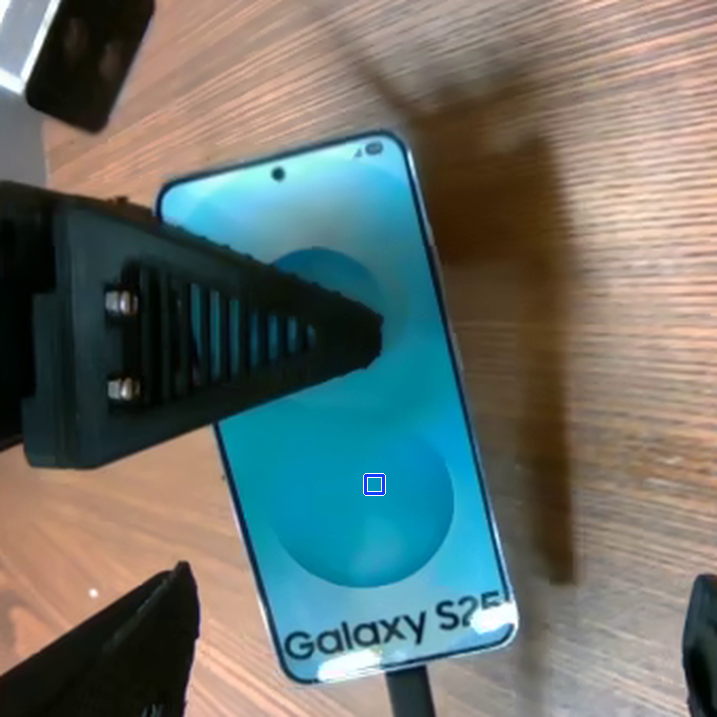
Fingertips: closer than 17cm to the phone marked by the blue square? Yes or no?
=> yes
